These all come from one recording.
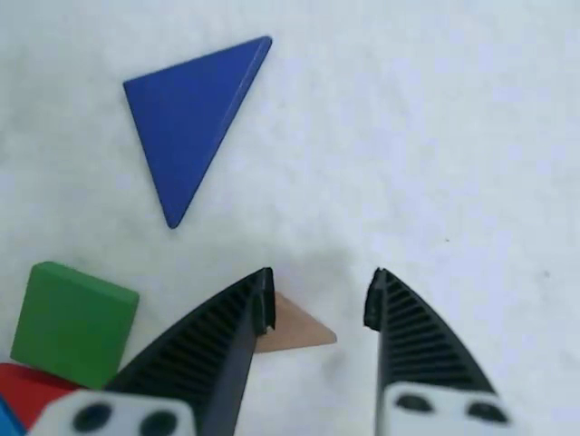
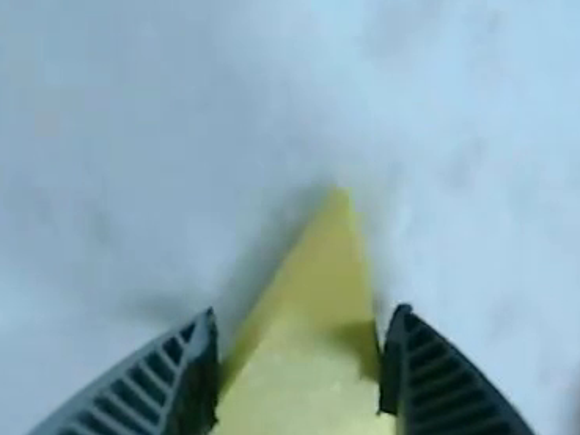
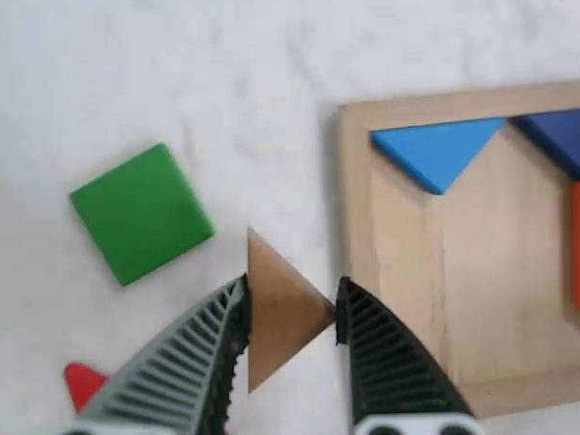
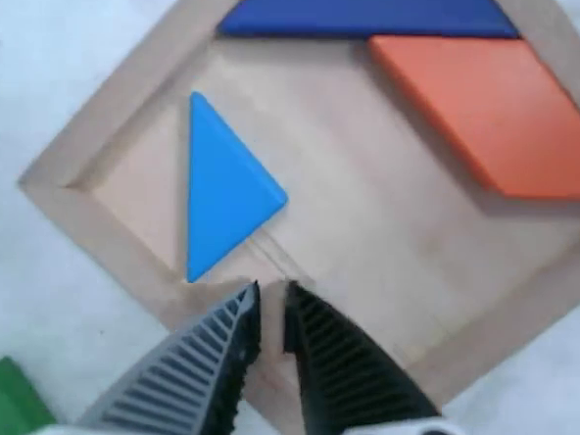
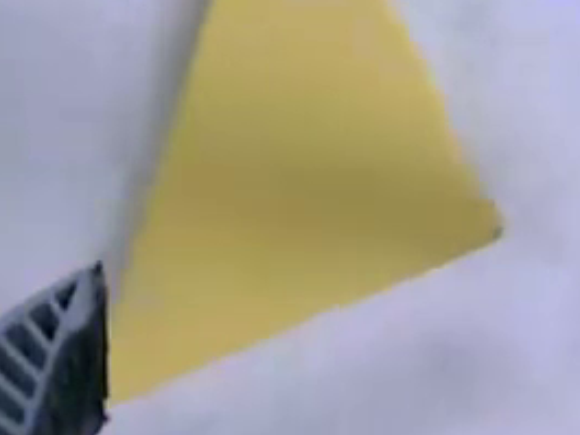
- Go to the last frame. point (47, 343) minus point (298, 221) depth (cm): -4.2
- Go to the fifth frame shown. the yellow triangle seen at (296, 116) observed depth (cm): 14.3
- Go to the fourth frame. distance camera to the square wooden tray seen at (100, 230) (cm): 12.0
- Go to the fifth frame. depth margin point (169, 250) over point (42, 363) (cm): 4.5
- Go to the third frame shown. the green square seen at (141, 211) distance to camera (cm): 14.4
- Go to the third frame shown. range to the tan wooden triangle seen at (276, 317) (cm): 11.2
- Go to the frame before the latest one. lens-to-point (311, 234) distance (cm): 11.9
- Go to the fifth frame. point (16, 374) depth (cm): 10.1
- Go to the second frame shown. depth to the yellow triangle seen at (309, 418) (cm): 12.5
